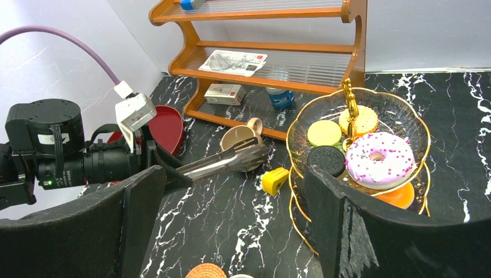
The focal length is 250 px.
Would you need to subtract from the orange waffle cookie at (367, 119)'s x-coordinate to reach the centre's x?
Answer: yes
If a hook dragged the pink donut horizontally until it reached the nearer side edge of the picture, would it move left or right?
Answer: right
